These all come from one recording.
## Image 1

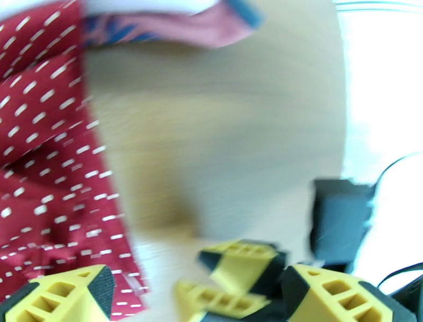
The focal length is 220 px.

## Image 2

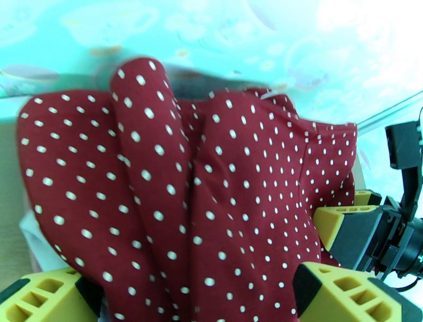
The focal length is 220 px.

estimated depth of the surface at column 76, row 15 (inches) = 3.6
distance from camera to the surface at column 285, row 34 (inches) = 6.0
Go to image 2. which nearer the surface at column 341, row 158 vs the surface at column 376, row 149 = surface at column 341, row 158
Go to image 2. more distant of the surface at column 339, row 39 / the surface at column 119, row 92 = surface at column 339, row 39
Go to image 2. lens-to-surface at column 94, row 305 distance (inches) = 2.9
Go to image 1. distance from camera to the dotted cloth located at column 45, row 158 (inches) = 4.6
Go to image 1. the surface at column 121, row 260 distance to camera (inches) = 6.2
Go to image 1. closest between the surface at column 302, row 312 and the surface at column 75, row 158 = surface at column 302, row 312
